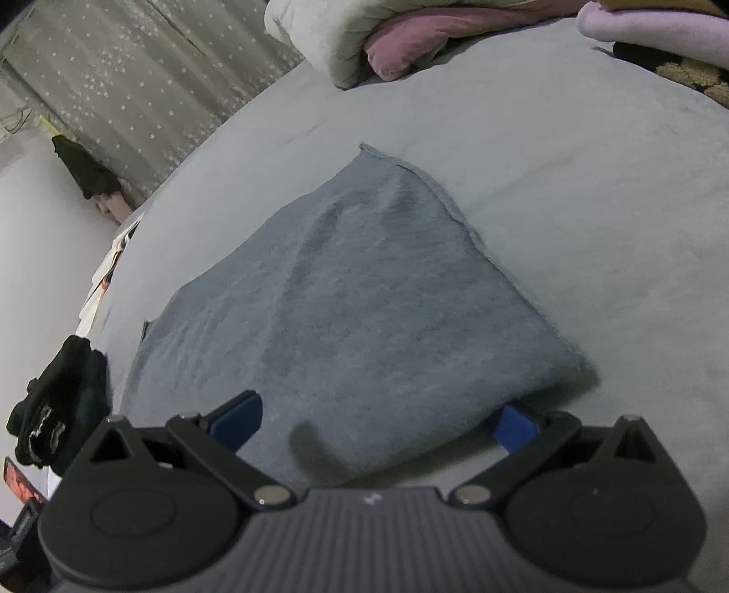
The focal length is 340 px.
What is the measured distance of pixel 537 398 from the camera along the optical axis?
129 millimetres

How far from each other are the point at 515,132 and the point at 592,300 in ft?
0.52

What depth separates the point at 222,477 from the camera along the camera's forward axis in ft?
0.20

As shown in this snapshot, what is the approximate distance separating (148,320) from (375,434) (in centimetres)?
47.0

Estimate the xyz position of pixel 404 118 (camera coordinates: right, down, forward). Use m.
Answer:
(0.034, -0.209, 0.320)

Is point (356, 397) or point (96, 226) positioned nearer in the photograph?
point (356, 397)

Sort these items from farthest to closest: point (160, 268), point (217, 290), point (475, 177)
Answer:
point (160, 268)
point (217, 290)
point (475, 177)

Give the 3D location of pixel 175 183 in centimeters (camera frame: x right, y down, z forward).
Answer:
(-72.5, -48.2, 103.6)

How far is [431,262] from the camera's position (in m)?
0.19

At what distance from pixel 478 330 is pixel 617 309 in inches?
2.68

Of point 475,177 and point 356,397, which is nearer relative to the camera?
point 356,397

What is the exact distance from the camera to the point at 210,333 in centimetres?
29.8

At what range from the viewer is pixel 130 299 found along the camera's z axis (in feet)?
1.96

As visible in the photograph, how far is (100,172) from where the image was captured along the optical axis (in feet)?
5.62

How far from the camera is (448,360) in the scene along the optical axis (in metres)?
0.15

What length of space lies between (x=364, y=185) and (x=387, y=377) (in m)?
0.18

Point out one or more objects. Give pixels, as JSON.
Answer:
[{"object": "lilac garment", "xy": [656, 27]}]

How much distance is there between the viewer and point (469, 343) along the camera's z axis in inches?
5.85
